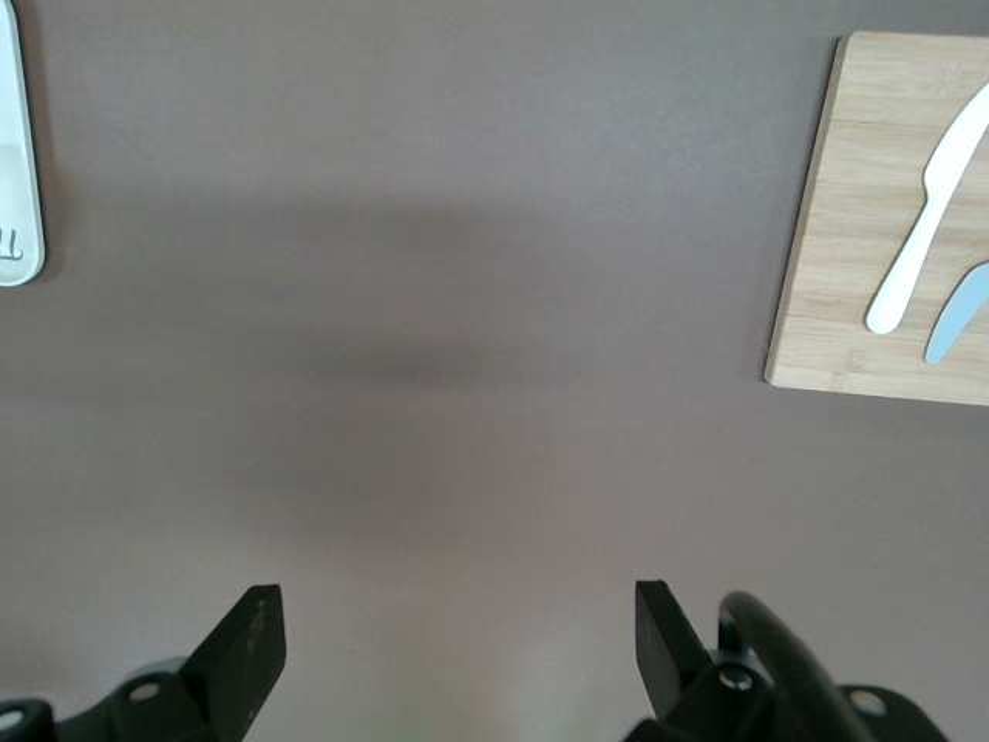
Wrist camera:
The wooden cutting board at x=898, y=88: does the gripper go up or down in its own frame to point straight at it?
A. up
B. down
A. up
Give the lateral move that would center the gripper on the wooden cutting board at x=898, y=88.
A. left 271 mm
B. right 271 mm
B. right 271 mm
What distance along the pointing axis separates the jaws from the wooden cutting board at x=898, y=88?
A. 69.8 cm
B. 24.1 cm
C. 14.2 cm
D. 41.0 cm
B. 24.1 cm
